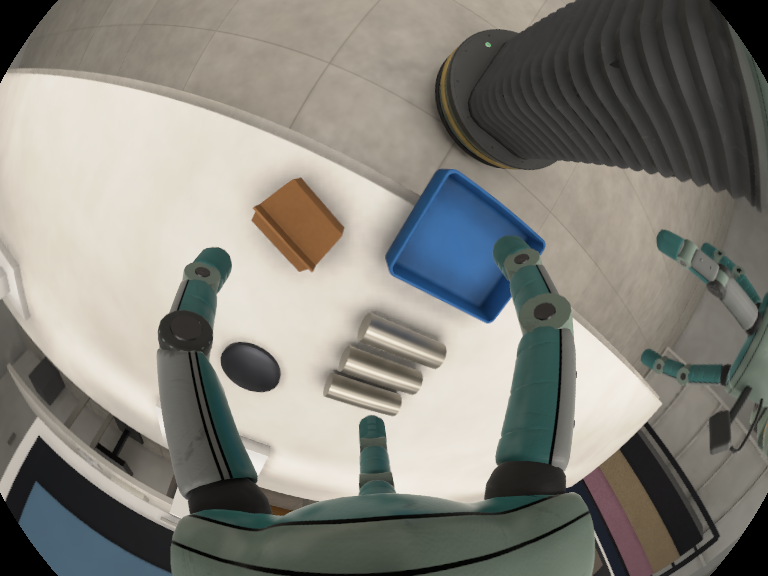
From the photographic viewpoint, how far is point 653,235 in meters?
1.201

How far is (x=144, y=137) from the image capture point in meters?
0.203

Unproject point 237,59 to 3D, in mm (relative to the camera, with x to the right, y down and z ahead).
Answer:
(-603, -940, 664)

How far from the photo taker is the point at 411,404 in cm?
44.1

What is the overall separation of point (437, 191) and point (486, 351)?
0.920ft

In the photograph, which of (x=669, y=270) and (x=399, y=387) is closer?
(x=399, y=387)

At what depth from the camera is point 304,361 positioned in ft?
1.230

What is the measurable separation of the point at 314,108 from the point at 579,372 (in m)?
1.200

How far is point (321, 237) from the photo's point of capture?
9.69 inches

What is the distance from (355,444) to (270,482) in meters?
0.381

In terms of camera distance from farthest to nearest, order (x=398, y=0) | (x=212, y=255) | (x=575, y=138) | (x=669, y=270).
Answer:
1. (x=669, y=270)
2. (x=398, y=0)
3. (x=575, y=138)
4. (x=212, y=255)

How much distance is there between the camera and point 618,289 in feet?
4.470

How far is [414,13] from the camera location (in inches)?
25.51

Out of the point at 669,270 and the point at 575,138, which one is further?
the point at 669,270

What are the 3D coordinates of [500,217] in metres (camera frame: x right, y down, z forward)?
(0.147, -0.089, 0.301)

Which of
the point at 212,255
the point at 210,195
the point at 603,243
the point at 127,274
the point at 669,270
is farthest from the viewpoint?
the point at 669,270

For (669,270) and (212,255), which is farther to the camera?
(669,270)

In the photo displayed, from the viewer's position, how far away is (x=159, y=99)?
0.185 meters

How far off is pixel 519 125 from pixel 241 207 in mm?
663

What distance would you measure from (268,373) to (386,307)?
0.211 meters

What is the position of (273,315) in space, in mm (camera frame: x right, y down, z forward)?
(-151, 38, 336)

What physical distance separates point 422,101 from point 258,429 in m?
1.176

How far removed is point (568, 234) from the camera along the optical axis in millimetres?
1145
